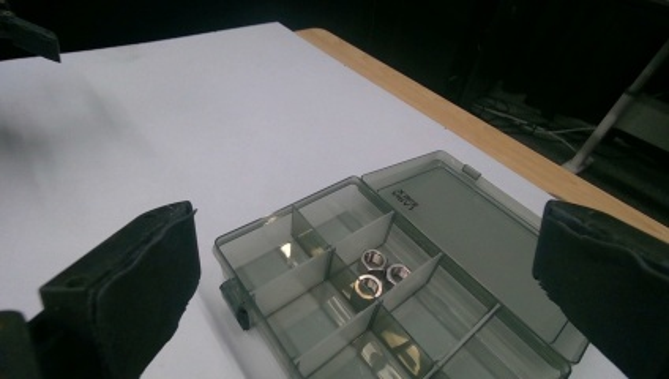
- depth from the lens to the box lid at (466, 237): 30.6 centimeters.
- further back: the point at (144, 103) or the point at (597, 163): The point at (597, 163).
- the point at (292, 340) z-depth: 22.9 centimeters.
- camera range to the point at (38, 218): 27.4 centimeters.
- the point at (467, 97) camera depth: 159.2 centimeters.
